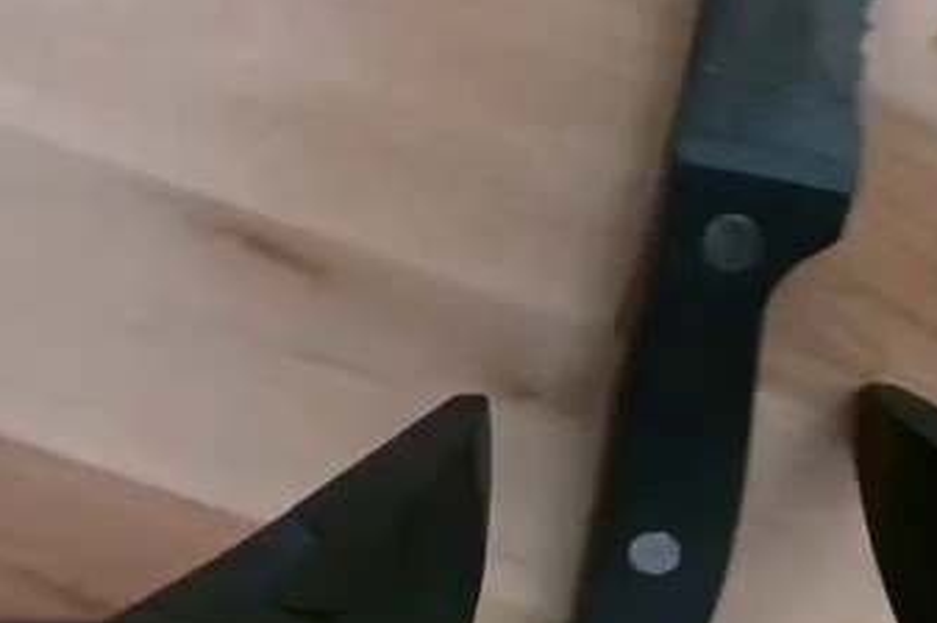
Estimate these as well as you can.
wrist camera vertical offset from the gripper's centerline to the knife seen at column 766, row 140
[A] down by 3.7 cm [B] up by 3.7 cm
B
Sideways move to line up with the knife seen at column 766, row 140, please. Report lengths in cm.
right by 0.7 cm
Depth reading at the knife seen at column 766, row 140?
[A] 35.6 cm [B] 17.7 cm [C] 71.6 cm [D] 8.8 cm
D
